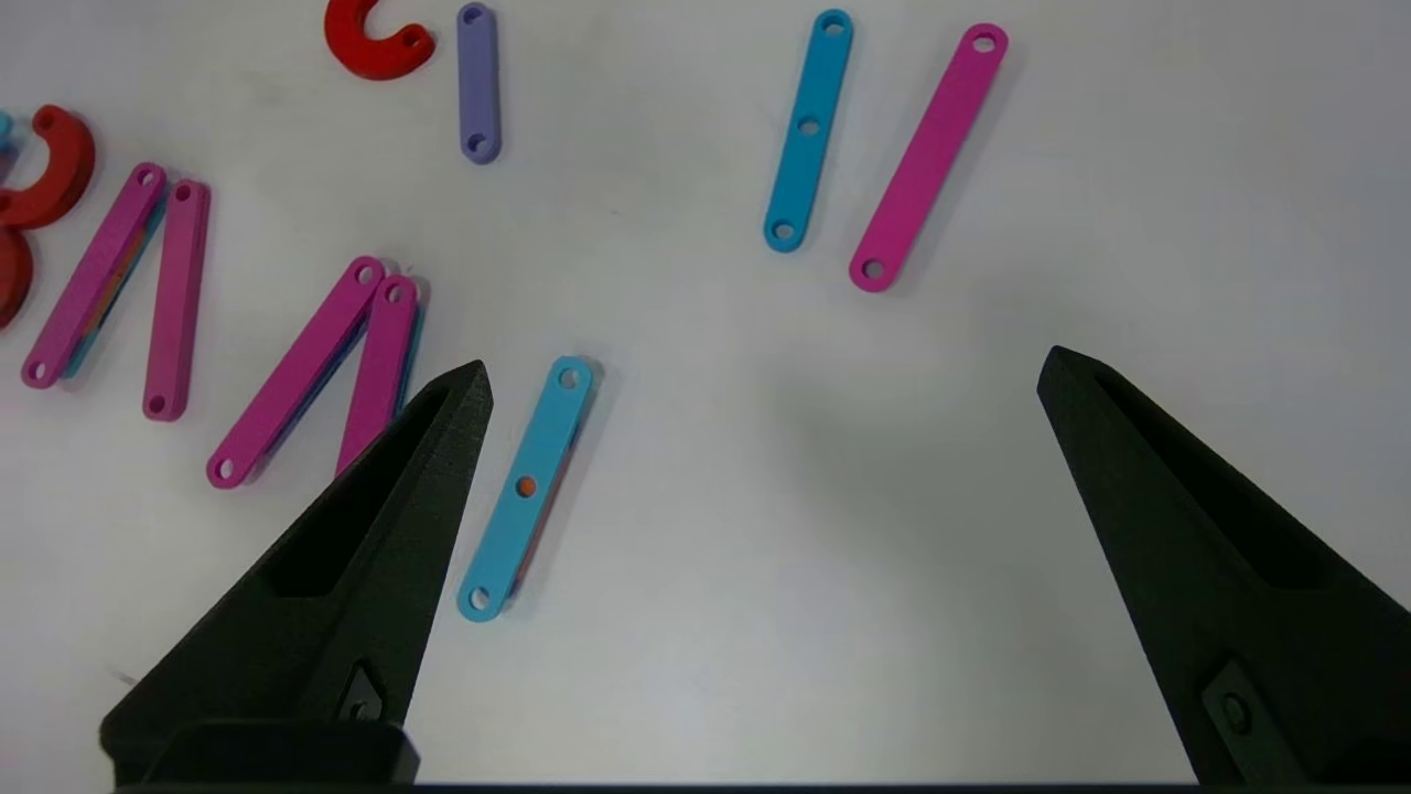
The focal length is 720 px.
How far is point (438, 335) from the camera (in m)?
0.340
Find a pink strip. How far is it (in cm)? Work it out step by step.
Pixel: (125, 224)
Edge pixels: (30, 386), (158, 166)
Size in the image = sqrt((158 - 30)^2 + (386 - 166)^2) = 255 px
Actual size: about 13.1 cm
Depth = focal length * actual size / size in the image = 720 * 13.1 / 255 = 37.0 cm
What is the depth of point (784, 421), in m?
0.306
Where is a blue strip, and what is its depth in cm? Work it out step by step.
Pixel: (487, 588)
Edge pixels: (473, 621), (582, 359)
Size in the image = sqrt((582 - 473)^2 + (621 - 359)^2) = 284 px
Actual size: about 11.9 cm
Depth = focal length * actual size / size in the image = 720 * 11.9 / 284 = 30.2 cm
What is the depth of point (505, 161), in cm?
35.2
